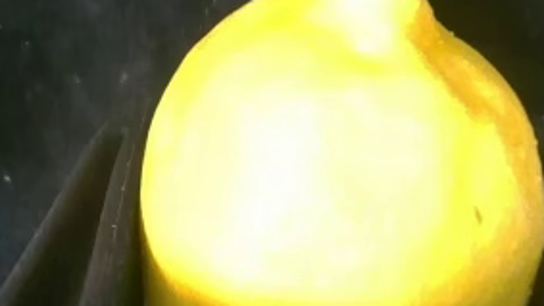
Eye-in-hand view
Do you think the yellow lemon at column 346, row 191 or the spot at pixel column 6, row 41 is closer to the camera?
=> The yellow lemon at column 346, row 191 is closer to the camera.
what's the real distance the spot at pixel column 139, row 83 to the yellow lemon at column 346, row 191
(in cm)
=> Straight line: 6.2 centimetres.
From the viewpoint of this shot, is the spot at pixel column 343, row 116 under 6 centimetres away?
=> no
What's the length of the vector from the spot at pixel column 393, row 253 to the spot at pixel column 441, row 70 (cm)?
=> That's roughly 2.8 centimetres.
Which is the more faraway one, the spot at pixel column 139, row 83 or the spot at pixel column 393, row 253?
=> I think the spot at pixel column 139, row 83.
Distance, the spot at pixel column 6, row 41 to the spot at pixel column 8, row 54 (cm)?
=> Roughly 0.3 centimetres.
Now find how far the spot at pixel column 72, row 272 is from the spot at pixel column 343, row 116. (in cm)
=> Roughly 4.8 centimetres.
Tell me the distance from the viewpoint to the spot at pixel column 8, row 54. (in cm)
=> 12.8 centimetres from the camera.
